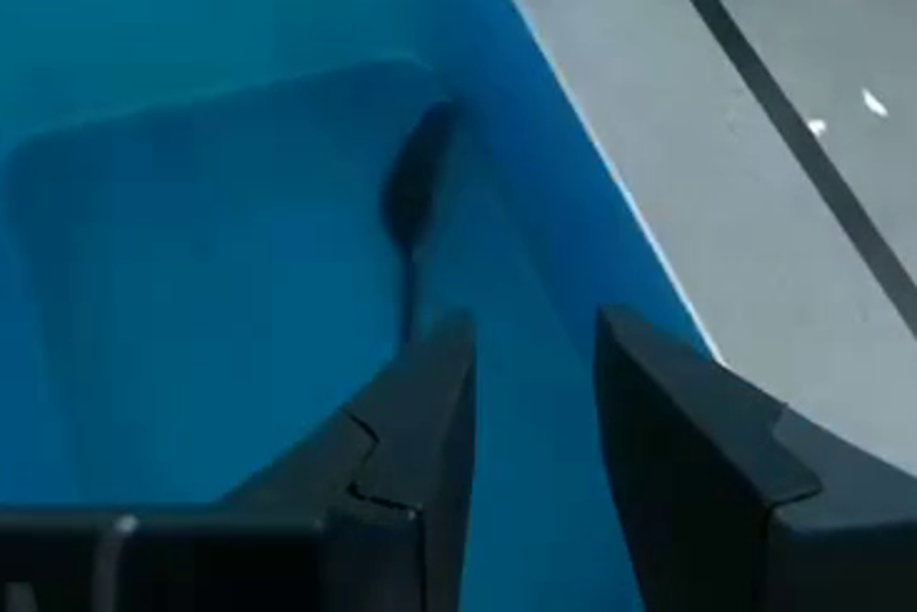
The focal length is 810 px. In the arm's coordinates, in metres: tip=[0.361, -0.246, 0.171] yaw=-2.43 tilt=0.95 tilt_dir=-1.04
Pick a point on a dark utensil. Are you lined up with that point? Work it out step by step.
Dark utensil: at (418, 191)
Where the gripper would land if it went straight down: (369, 543)
Offset right in the image ≈ 0.009 m
Offset up in the image ≈ 0.125 m
Image right, in the arm's axes = (cos(yaw), sin(yaw)) = (cos(-2.43), sin(-2.43)) = (-0.757, -0.653)
Image up, in the arm's axes = (-sin(yaw), cos(yaw)) = (0.653, -0.757)
Move = offset right × image right + offset up × image up = 0.009 × (-0.757, -0.653) + 0.125 × (0.653, -0.757) = (0.075, -0.101) m
New position = tip + move = (0.361, -0.246) + (0.075, -0.101) = (0.436, -0.347) m
Length of the move = √(0.075² + (-0.101)²) = 0.126 m
Lined up (within 0.02 m)? 0.126 ≥ 0.02, so no
